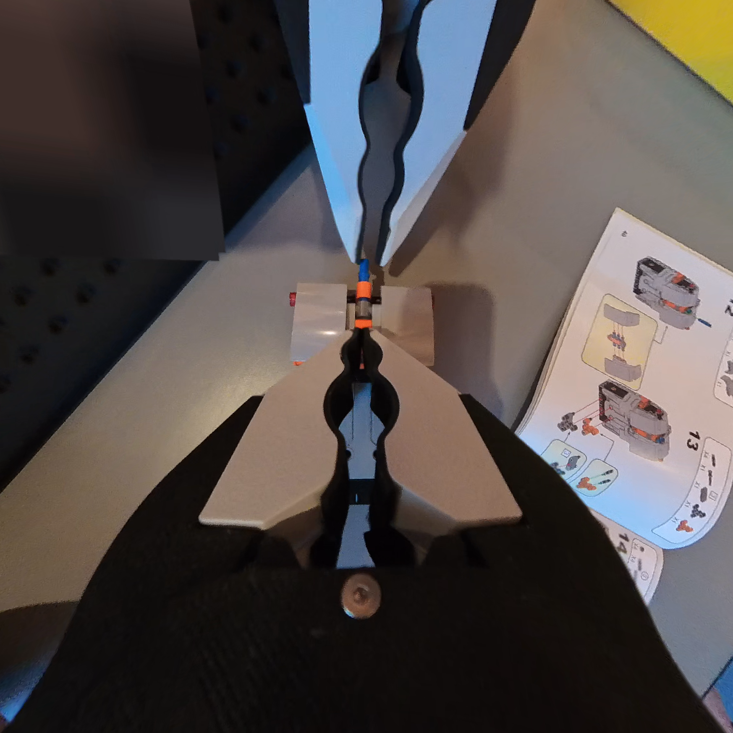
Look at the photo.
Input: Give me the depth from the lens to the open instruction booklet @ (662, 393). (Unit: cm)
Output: 20.9 cm
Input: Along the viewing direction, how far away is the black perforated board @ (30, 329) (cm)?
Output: 18.3 cm
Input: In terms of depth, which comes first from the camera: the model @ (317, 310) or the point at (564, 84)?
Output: The model @ (317, 310)
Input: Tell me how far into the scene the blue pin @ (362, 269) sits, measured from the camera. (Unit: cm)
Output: 16.4 cm
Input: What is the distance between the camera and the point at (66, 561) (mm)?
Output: 202 mm
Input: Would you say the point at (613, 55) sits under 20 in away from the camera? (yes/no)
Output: Yes
